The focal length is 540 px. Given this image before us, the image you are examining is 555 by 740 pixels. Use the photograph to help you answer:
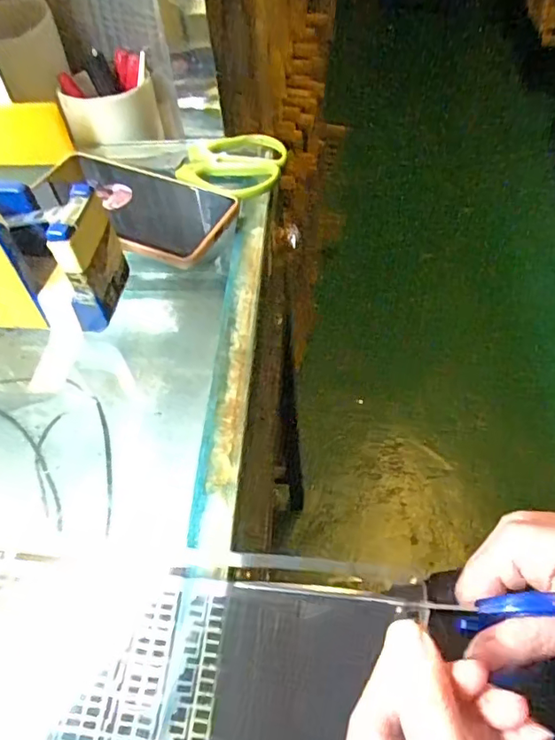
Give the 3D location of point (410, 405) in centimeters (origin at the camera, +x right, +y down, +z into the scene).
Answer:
(28.8, 7.7, 117.3)

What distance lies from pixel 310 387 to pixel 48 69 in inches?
29.91

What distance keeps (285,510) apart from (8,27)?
80.6 cm

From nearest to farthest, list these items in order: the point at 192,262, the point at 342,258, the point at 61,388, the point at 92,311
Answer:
1. the point at 92,311
2. the point at 192,262
3. the point at 61,388
4. the point at 342,258

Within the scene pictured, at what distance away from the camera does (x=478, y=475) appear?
1062mm

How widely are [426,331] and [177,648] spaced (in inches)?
41.26

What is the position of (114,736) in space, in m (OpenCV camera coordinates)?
(-0.064, 0.144, 0.214)

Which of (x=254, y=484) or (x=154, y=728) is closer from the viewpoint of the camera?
(x=154, y=728)

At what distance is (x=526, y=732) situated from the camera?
0.190 meters

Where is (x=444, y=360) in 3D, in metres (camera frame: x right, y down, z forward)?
(0.367, -0.020, 1.195)

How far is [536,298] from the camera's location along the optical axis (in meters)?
1.268

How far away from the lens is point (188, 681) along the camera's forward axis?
22.0 cm

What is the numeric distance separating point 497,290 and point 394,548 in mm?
657

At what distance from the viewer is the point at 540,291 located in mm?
1263

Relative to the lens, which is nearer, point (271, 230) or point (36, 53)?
point (271, 230)

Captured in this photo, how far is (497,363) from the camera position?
1177 mm

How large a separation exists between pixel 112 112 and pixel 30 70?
0.145m

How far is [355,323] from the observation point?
3.877 feet

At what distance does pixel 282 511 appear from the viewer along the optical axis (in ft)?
3.275

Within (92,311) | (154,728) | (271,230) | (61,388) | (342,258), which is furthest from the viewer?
(342,258)

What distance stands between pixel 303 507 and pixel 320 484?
0.059 m

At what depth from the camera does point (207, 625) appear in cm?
22.9

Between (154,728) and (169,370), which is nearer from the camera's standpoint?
(154,728)
